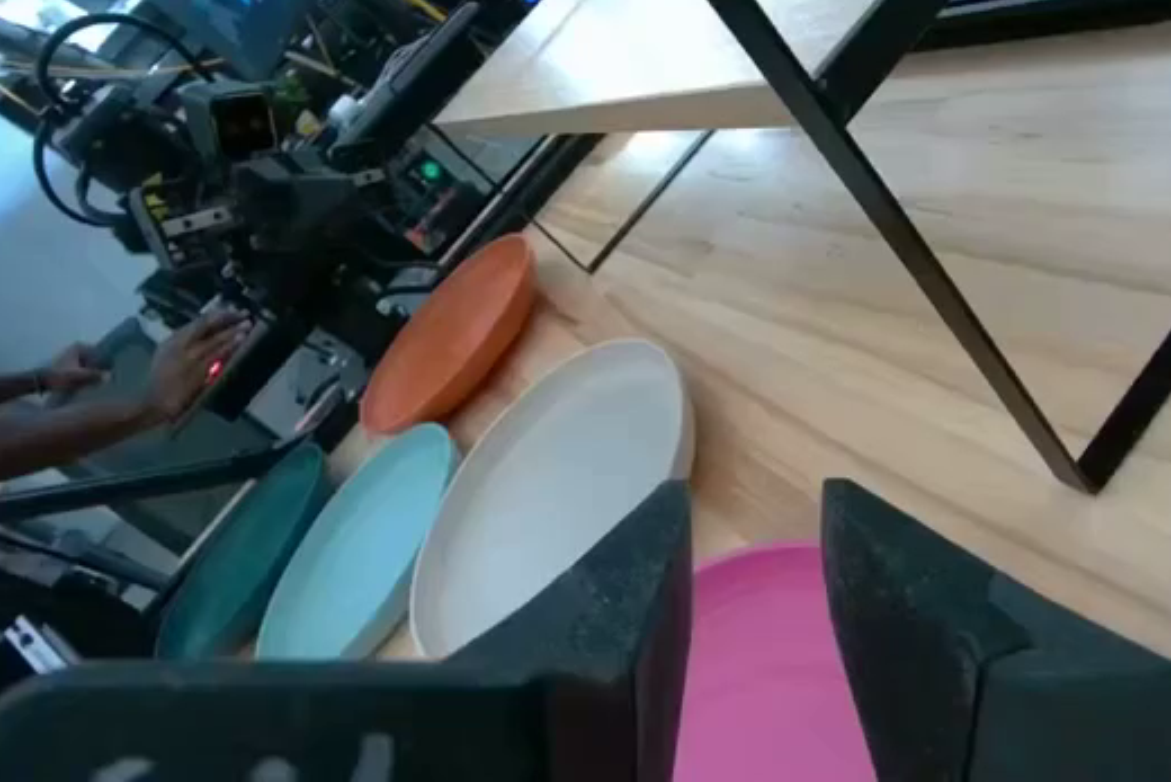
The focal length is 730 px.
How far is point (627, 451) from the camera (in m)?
0.369
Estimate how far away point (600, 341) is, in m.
0.466
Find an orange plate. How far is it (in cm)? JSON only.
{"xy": [442, 332], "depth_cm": 65.0}
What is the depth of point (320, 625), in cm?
47.0
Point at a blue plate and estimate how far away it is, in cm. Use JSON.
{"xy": [336, 602], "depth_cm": 47.6}
